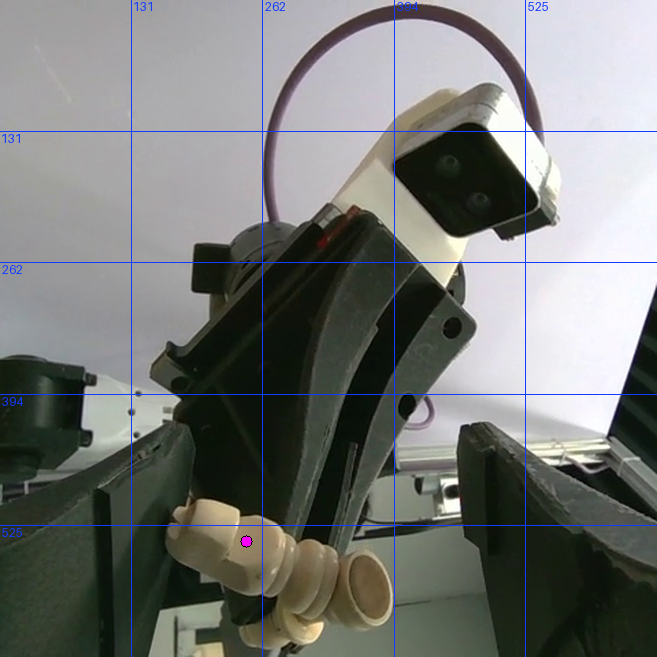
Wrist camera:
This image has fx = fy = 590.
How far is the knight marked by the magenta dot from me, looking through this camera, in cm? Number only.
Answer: 12.6
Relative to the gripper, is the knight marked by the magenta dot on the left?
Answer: Yep
